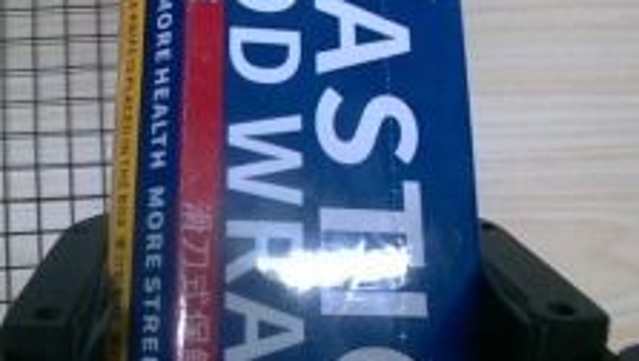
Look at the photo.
Relative to the camera, pixel (342, 104) sits at a depth of 8.3cm.
The range from the camera to pixel (305, 53) is 8.4cm.
The range from the camera to pixel (525, 161) is 27.8cm.
Straight-line distance, pixel (342, 104) to pixel (316, 196): 1.3cm.
Seen from the camera, pixel (316, 196) lies at a depth of 7.9cm.
Pixel (479, 302) appears at a camera distance of 8.2cm.
The distance between the lens and pixel (282, 15) is 8.5cm.
The vector from pixel (348, 87) to pixel (479, 302) has a length of 3.2cm.
